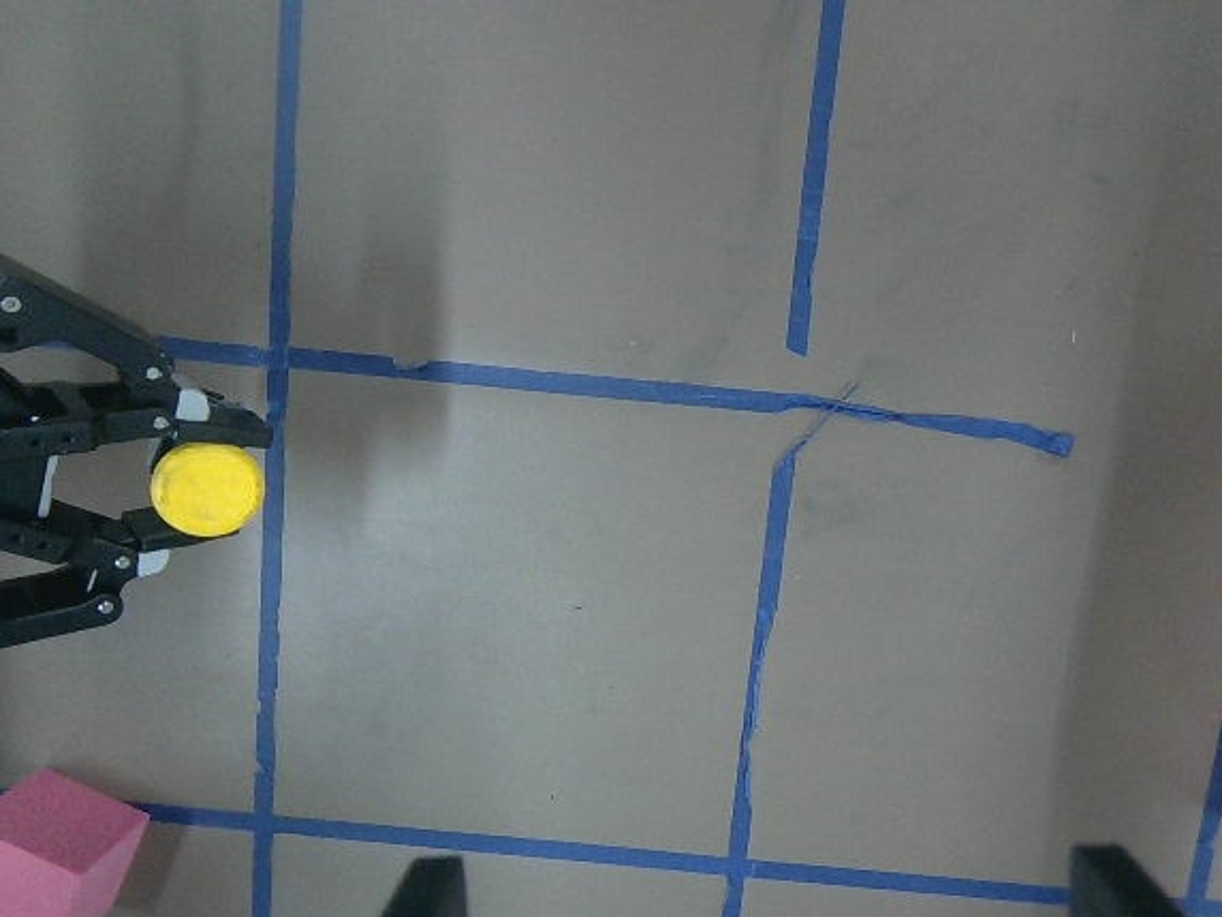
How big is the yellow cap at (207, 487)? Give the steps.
Real size ≈ 3.5 cm
Opposite edges: (207, 443), (207, 535)
Size in pixels = 535 − 443 = 92 px
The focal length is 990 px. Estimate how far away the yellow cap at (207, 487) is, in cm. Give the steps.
Depth = focal length × real size / size in pixels = 990 × 3.5 / 92 = 37.7 cm
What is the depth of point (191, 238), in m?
0.46
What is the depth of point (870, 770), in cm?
49.7
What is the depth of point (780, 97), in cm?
44.6
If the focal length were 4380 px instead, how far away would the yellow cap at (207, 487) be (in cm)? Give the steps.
Depth = focal length × real size / size in pixels = 4380 × 3.5 / 92 = 166.6 cm
